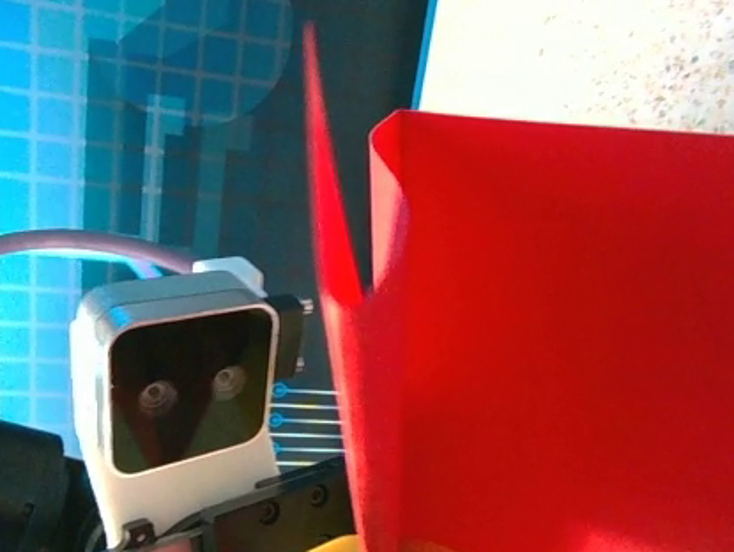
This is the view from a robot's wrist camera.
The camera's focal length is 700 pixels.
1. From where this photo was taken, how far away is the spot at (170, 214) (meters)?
about 0.669 m
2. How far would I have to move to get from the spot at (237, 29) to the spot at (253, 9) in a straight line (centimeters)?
about 2.2 cm
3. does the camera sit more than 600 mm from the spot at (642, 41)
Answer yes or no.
no
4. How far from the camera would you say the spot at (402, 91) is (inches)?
about 26.4 in
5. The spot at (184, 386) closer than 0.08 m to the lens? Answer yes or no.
no
